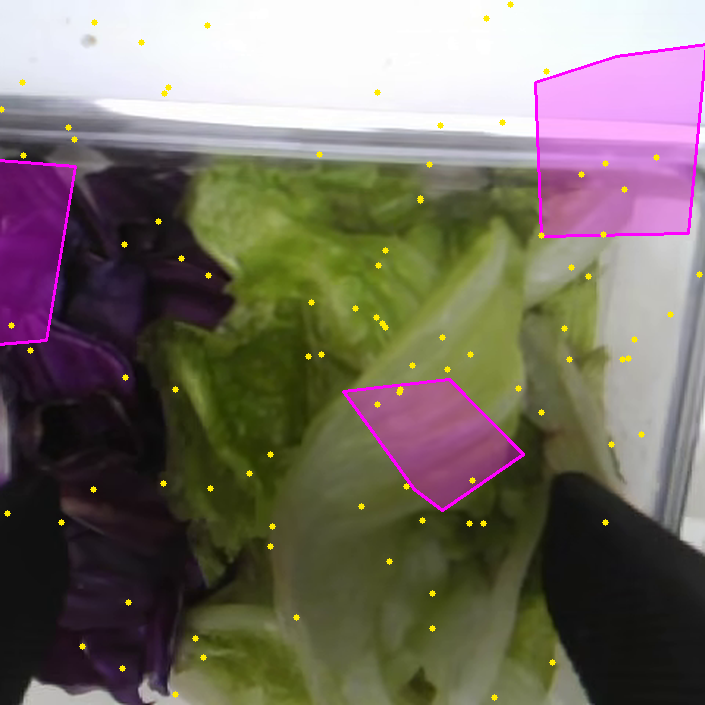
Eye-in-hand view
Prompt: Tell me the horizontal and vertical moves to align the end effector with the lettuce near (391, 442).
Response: right by 1.3cm, up by 1.9cm

